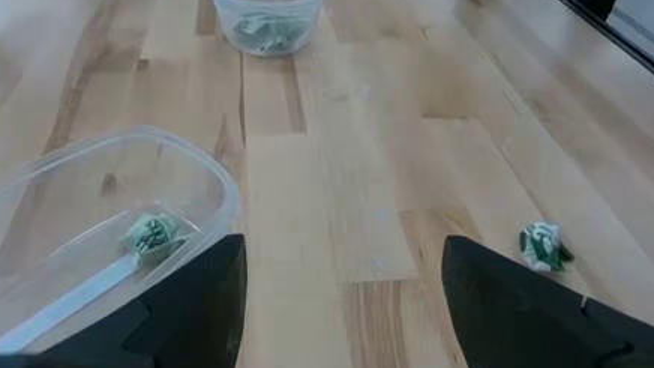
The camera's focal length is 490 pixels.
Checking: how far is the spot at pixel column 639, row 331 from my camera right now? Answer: 6.7cm
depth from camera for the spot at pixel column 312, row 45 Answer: 43.5cm
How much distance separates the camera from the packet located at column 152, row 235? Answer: 24.6cm
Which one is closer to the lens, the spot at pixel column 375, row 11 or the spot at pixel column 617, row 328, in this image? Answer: The spot at pixel column 617, row 328
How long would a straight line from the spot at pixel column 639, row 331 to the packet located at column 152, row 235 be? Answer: 22.2cm
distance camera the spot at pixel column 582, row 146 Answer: 34.9cm
